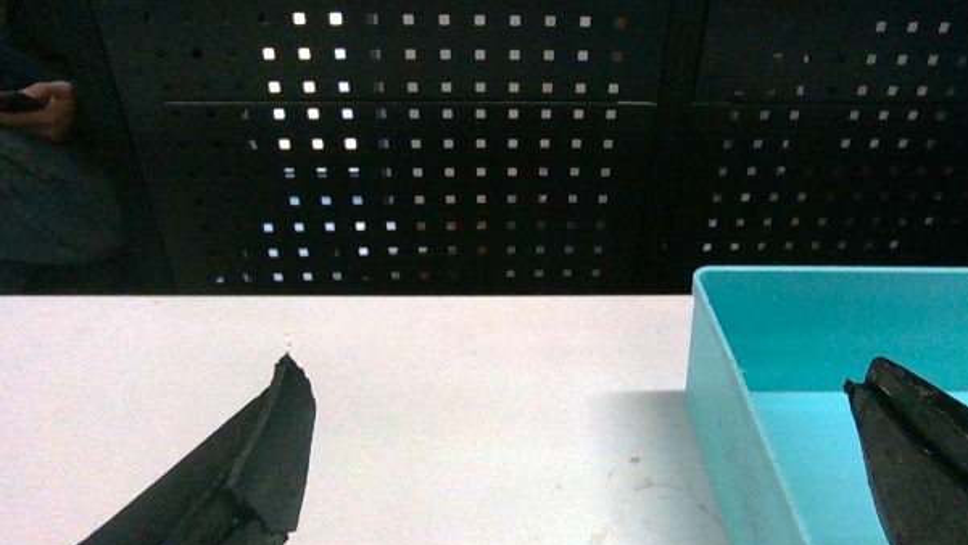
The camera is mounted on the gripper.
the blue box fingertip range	21.9 cm
